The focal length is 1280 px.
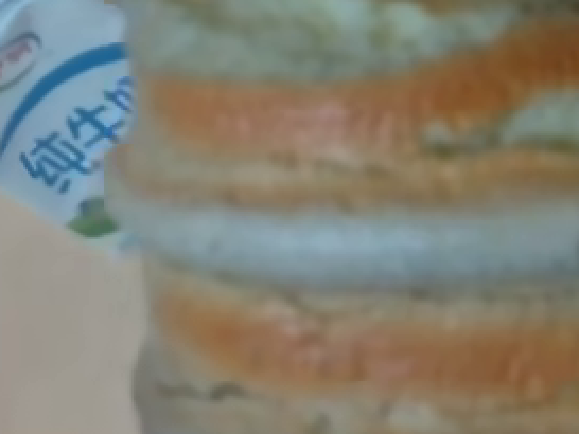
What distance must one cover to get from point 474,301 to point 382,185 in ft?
0.037

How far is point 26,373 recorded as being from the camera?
1.574 feet

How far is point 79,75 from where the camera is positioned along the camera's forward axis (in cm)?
36.4

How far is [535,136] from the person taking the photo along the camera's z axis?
0.097 m

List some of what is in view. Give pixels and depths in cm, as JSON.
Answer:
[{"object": "blue-and-white milk carton", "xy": [9, 75], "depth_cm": 35.6}]

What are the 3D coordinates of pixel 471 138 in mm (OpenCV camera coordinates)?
(14, -6, 96)

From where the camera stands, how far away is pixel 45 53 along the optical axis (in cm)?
35.3

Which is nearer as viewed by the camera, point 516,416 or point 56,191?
point 516,416

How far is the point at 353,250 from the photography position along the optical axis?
0.314ft

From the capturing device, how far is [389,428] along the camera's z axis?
0.326 ft

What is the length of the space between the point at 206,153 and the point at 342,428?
0.024m

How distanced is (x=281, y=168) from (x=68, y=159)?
30.6 centimetres

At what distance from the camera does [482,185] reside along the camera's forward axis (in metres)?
0.096

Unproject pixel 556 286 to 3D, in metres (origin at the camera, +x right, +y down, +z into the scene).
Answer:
(0.020, 0.005, 0.097)

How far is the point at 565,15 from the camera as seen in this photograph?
0.096m

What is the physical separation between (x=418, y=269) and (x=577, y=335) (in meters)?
0.014

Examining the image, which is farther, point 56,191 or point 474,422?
point 56,191
